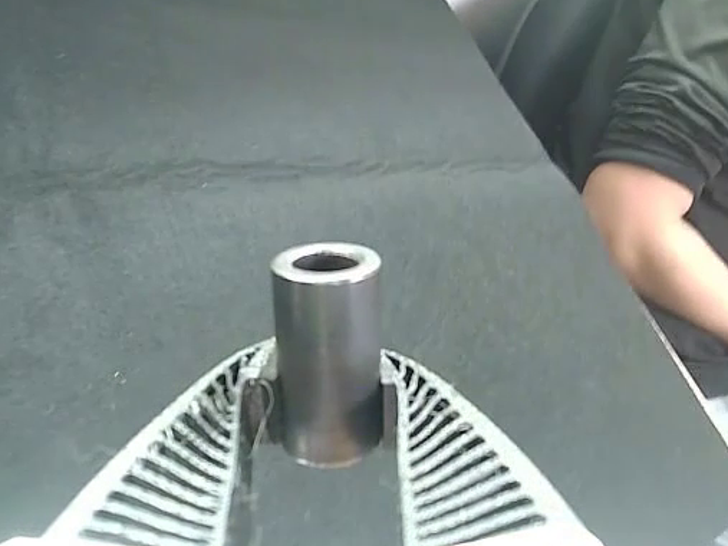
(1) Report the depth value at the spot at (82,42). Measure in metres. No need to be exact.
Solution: 0.36 metres
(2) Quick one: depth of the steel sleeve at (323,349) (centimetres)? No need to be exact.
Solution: 12 centimetres
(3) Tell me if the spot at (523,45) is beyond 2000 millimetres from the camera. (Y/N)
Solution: N
